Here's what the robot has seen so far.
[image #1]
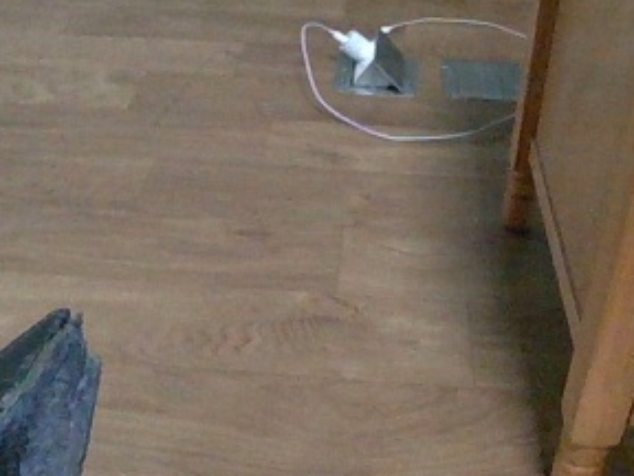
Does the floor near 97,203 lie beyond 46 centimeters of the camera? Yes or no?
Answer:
yes
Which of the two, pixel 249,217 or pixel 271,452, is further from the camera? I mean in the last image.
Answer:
pixel 249,217
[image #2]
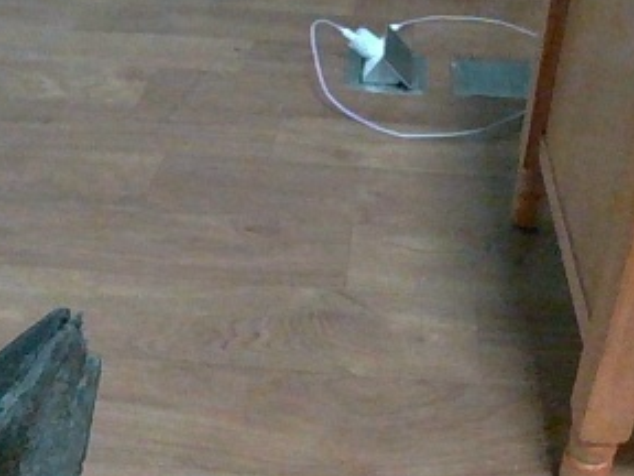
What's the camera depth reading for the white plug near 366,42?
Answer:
roughly 128.4 centimeters
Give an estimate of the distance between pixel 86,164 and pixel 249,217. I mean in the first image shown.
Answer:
roughly 22.8 centimeters
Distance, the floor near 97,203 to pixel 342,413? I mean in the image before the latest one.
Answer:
roughly 41.4 centimeters
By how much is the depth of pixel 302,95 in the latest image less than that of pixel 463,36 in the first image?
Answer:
18.6 centimeters
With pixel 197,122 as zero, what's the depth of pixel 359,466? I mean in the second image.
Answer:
roughly -42.0 centimeters
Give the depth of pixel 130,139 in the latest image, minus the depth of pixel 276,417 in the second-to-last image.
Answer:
33.6 centimeters
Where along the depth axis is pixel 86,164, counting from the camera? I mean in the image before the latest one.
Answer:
roughly 108.8 centimeters
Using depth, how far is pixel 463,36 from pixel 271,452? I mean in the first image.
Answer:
roughly 87.0 centimeters
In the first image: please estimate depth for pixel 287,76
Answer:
roughly 128.2 centimeters
